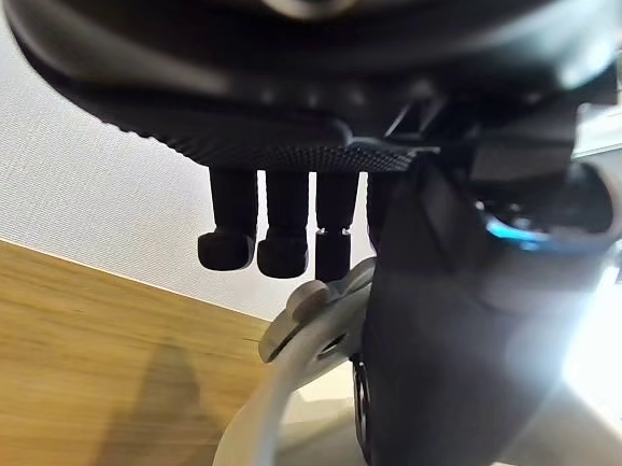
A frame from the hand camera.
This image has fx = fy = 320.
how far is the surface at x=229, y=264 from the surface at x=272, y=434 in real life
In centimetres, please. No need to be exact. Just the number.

6

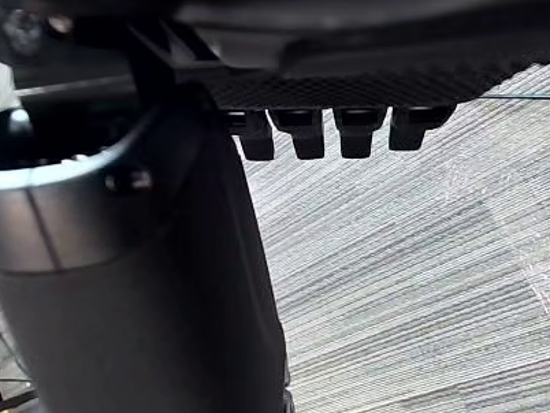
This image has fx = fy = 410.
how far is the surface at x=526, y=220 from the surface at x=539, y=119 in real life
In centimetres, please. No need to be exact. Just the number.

13

